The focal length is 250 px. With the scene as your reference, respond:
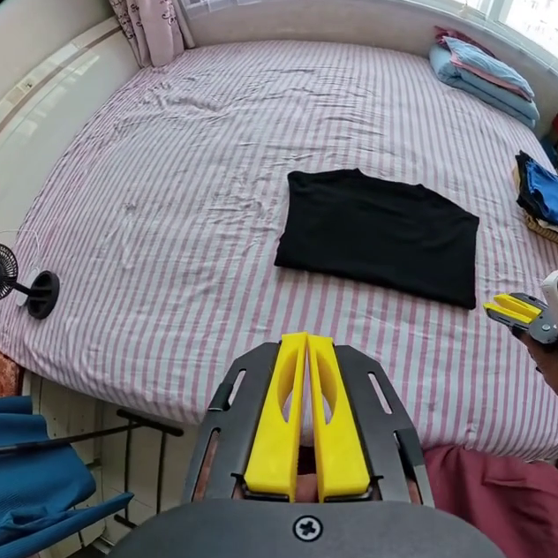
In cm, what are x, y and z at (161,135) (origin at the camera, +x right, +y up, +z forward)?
(-48.1, 60.9, 89.5)

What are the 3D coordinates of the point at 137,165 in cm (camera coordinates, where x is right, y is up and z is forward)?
(-53.6, 45.5, 83.5)

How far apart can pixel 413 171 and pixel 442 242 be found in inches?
10.53

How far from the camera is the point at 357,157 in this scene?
2.377 feet

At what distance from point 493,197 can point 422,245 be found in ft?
1.357

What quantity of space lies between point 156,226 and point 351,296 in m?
0.588

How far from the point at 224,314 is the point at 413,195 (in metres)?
0.611

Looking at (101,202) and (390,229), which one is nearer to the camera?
(390,229)

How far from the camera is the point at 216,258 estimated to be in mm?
639

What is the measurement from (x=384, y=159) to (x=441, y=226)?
11.16 inches

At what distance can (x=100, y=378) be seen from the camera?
54.4 centimetres

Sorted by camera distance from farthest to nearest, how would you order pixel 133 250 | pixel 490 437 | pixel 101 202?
1. pixel 101 202
2. pixel 133 250
3. pixel 490 437

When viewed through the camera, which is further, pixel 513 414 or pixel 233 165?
pixel 233 165

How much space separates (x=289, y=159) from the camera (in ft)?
2.491

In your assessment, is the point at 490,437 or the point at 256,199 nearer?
the point at 490,437

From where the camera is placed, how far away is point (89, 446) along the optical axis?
89.7 cm

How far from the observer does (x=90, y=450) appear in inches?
35.09

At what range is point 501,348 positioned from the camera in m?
0.452

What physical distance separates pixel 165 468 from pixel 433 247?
1453 millimetres

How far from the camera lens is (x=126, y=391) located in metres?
0.529

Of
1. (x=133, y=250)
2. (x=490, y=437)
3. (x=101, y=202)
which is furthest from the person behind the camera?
(x=101, y=202)

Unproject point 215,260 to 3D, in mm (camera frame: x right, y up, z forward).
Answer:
(-161, 50, 636)

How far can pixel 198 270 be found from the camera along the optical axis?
2.072 feet
